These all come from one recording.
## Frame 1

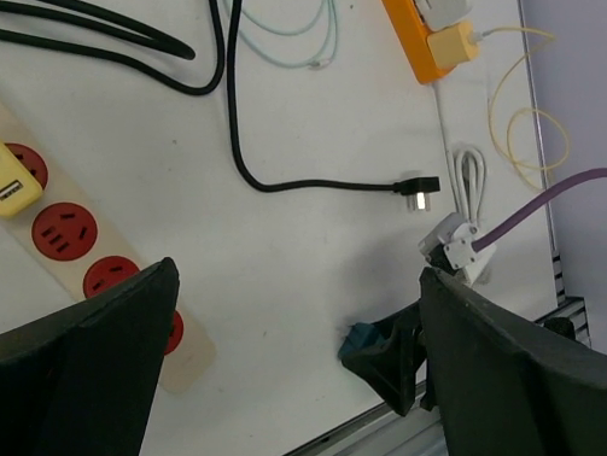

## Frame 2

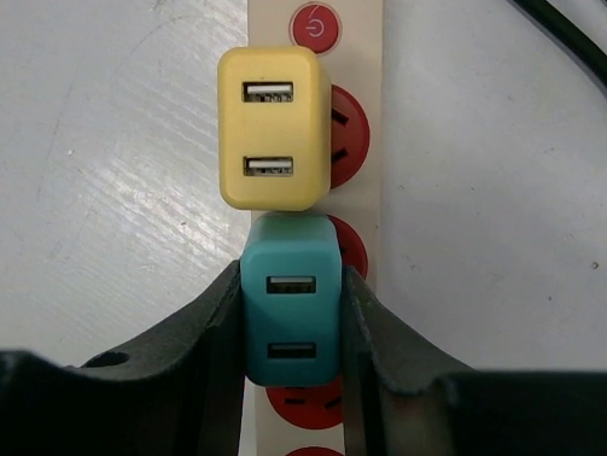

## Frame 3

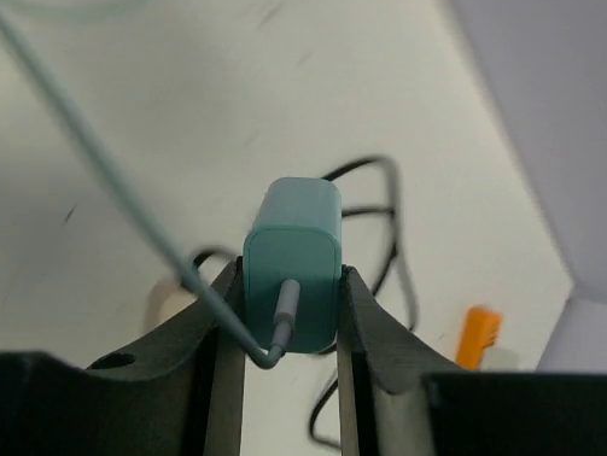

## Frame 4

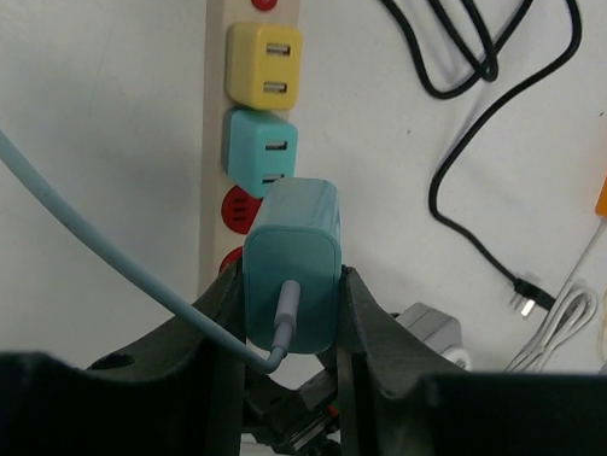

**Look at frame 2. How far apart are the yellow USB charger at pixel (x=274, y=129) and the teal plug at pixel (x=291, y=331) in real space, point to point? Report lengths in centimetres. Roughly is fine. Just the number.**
5

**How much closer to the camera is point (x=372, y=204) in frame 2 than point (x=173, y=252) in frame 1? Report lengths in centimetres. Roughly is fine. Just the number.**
20

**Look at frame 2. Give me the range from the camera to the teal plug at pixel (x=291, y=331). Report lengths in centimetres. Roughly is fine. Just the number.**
13

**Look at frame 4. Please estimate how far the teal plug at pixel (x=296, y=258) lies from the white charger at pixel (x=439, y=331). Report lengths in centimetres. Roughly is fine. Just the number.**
10

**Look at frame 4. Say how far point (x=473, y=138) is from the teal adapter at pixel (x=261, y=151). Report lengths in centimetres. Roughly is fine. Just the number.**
25

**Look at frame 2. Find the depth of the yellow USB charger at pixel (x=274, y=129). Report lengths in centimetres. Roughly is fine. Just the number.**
12

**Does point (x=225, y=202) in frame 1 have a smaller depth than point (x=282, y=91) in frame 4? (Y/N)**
N

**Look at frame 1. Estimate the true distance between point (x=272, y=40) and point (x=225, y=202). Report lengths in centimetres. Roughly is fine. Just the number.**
16

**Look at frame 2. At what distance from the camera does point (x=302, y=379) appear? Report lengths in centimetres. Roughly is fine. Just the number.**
13

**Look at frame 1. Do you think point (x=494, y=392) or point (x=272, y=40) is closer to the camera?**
point (x=494, y=392)

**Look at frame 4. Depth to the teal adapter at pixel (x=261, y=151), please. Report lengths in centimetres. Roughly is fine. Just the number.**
25

